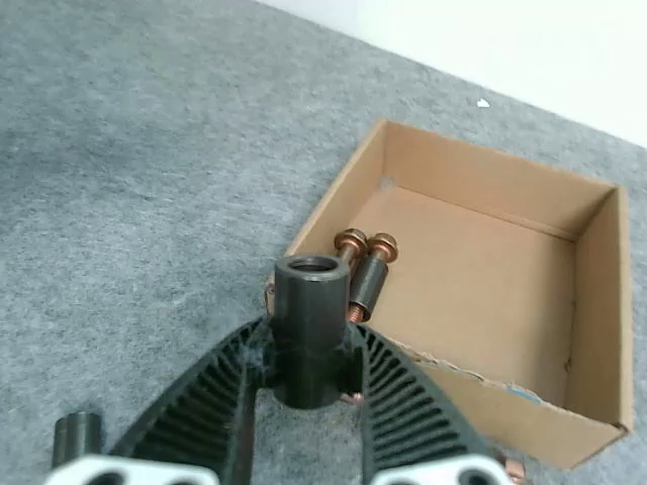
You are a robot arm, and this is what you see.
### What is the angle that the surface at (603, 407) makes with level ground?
88°

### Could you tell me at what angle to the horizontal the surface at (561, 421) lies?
89°

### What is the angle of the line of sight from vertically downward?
43°

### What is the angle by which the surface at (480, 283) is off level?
0°

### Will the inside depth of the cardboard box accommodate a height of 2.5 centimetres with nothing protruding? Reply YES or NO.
YES

